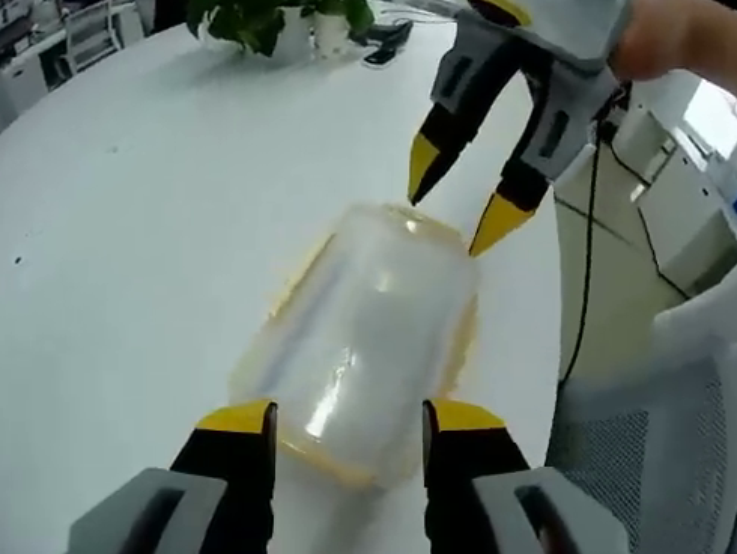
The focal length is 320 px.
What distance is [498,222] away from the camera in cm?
16.5

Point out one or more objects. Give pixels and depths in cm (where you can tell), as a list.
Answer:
- white chair (733,401)
- round white table (116,237): 25.5 cm
- clear plastic food container (364,342)

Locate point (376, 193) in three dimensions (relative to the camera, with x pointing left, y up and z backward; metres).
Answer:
(-0.009, 0.091, -0.339)

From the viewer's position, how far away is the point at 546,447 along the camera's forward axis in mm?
214

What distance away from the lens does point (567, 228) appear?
1.628 meters

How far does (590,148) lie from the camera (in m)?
0.117

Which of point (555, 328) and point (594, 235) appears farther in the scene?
point (594, 235)

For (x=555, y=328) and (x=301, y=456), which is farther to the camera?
(x=555, y=328)

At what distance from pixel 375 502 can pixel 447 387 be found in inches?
4.13

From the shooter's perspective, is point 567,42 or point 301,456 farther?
point 301,456

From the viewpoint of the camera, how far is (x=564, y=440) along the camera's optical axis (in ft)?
0.736

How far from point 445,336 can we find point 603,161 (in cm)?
322.3

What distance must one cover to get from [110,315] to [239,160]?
22.8cm

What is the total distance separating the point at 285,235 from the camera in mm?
290

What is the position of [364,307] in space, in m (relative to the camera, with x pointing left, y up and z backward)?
(0.003, -0.026, -0.264)

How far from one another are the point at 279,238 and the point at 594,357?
153.0 cm

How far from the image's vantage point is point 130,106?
39.1 centimetres

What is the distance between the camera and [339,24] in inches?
18.41
